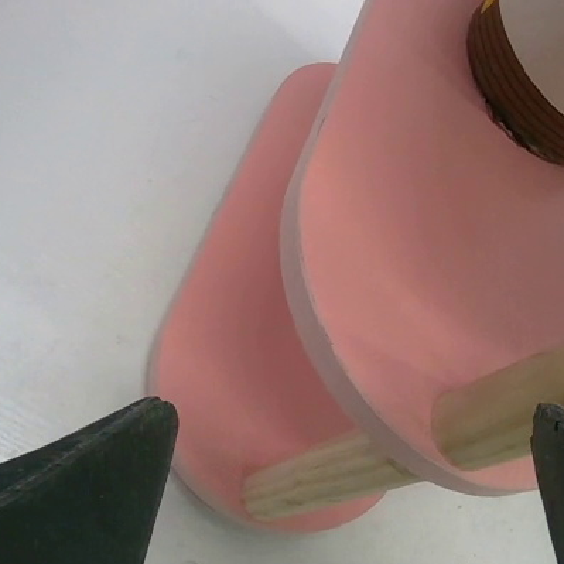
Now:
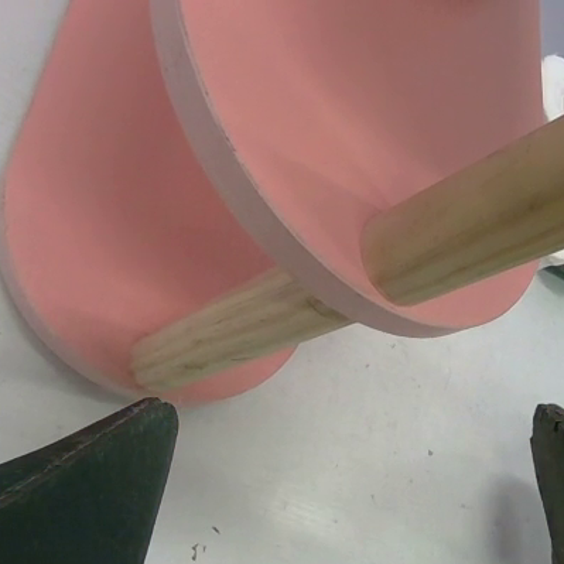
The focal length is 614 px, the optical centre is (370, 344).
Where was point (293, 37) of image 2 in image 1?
[386, 249]
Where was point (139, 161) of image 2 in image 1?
[266, 320]
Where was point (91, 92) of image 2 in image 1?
[234, 265]
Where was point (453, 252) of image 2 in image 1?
[503, 431]
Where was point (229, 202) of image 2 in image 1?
[325, 380]
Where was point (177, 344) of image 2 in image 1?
[281, 481]
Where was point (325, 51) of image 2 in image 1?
[412, 257]
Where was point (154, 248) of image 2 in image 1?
[272, 393]
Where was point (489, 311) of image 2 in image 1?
hidden
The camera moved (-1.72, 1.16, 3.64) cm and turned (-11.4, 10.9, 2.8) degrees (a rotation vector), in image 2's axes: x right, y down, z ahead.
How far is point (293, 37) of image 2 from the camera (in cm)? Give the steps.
Same point in image 1: (386, 249)
Lens distortion: small
Corrected for the turn = (386, 249) rotated by (11.4, -10.9, -2.8) degrees = (257, 118)
Parallax in y = 118 - 37 = 81 px
Pixels from centre = 118 - 344 = -226 px
Depth = (focal length * move down - pixels from centre * move ahead) / parallax = (614 * 1.16 - (-226) * 3.64) / 81 = (712.24 - (-822.64)) / 81 = 1534.88 / 81 = 18.9 cm
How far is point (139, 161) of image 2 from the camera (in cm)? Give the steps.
Same point in image 1: (266, 320)
Lens distortion: small
Corrected for the turn = (266, 320) rotated by (11.4, -10.9, -2.8) degrees = (131, 199)
Parallax in y = 199 - 161 = 38 px
Pixels from centre = 199 - 344 = -145 px
Depth = (focal length * move down - pixels from centre * move ahead) / parallax = (614 * 1.16 - (-145) * 3.64) / 38 = (712.24 - (-527.8)) / 38 = 1240.04 / 38 = 32.6 cm
